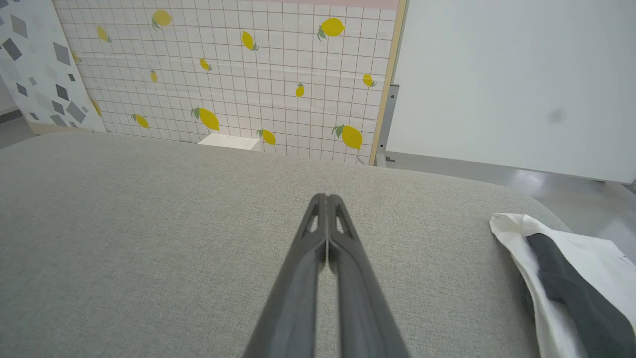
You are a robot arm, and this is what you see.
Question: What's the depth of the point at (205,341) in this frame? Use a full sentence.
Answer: The depth of the point at (205,341) is 195 mm.

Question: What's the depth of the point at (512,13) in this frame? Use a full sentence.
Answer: The depth of the point at (512,13) is 766 mm.

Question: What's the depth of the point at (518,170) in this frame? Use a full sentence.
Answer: The depth of the point at (518,170) is 1073 mm.

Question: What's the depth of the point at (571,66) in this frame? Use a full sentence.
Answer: The depth of the point at (571,66) is 809 mm.

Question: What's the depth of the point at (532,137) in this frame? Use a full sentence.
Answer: The depth of the point at (532,137) is 963 mm.

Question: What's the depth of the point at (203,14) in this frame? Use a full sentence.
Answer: The depth of the point at (203,14) is 798 mm.

